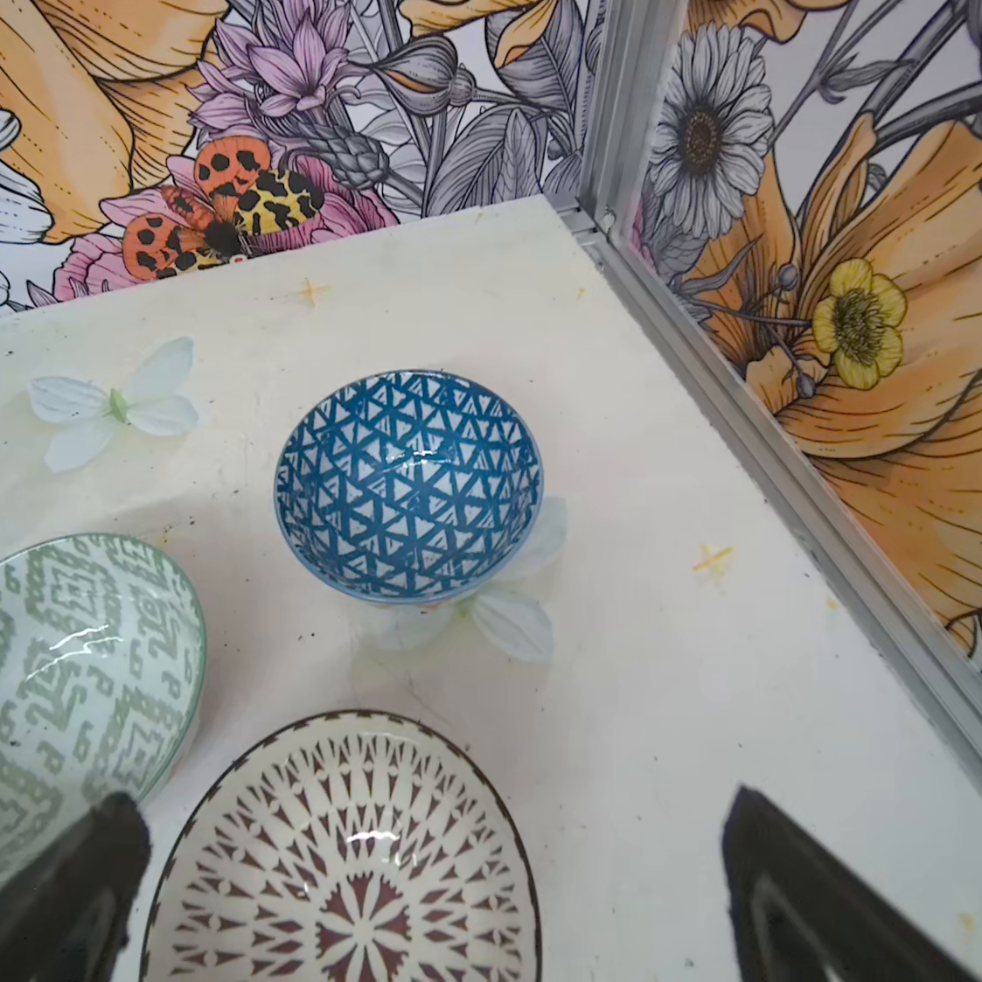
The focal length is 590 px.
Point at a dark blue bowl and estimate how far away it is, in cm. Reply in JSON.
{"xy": [408, 491], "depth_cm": 30.5}
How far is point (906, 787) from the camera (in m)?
0.24
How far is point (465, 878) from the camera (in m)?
0.20
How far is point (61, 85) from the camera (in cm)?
35.6
